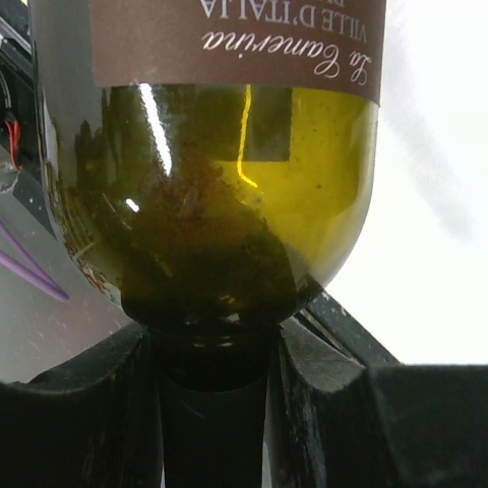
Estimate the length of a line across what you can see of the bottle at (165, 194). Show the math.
Actual size ≈ 7.1 cm
Opposite edges: (48, 194), (370, 194)
Size in pixels = 370 - 48 = 322 px
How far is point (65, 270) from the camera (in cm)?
39.7
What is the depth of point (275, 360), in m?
0.100
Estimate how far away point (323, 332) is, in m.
0.306
